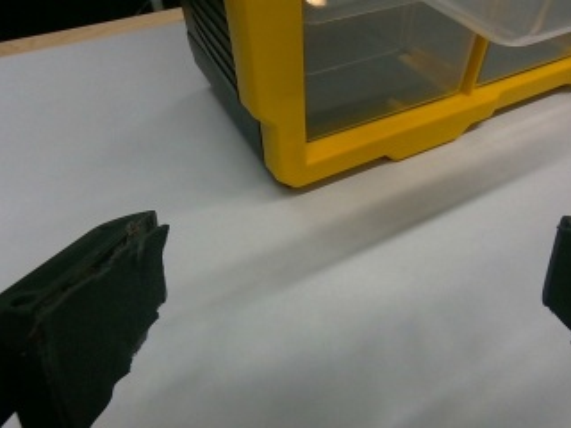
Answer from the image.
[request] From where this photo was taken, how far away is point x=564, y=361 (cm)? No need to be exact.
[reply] ~15 cm
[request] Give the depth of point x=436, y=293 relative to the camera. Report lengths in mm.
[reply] ~175 mm
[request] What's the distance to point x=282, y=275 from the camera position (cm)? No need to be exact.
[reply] ~19 cm
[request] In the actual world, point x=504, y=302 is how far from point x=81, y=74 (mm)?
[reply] ~343 mm
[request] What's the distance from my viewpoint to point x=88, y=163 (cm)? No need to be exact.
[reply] ~25 cm
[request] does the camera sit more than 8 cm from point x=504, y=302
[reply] Yes
